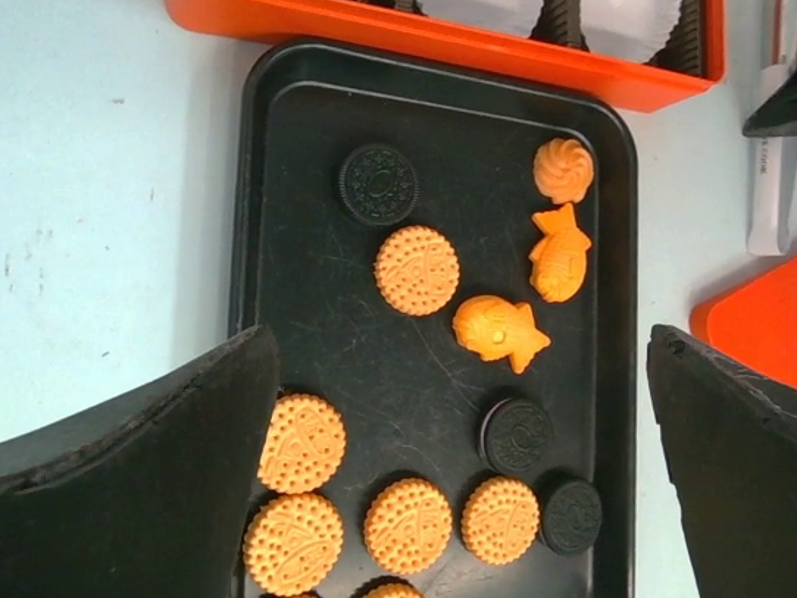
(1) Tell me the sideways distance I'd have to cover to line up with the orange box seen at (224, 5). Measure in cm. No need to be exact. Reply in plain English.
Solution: The left/right displacement of the orange box seen at (224, 5) relative to the tool tip is 11cm to the left.
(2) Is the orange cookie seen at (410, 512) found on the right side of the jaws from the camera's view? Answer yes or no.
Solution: No
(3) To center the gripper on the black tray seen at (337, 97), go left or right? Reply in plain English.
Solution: The black tray seen at (337, 97) lies to the gripper's left.
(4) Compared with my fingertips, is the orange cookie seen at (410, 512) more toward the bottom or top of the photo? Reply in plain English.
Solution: The orange cookie seen at (410, 512) is nearer the bottom of the photo than the fingertips.
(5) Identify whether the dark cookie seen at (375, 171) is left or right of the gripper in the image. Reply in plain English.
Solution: For alignment with the dark cookie seen at (375, 171), the direction of travel is left.
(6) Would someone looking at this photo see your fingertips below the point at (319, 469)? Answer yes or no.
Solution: No.
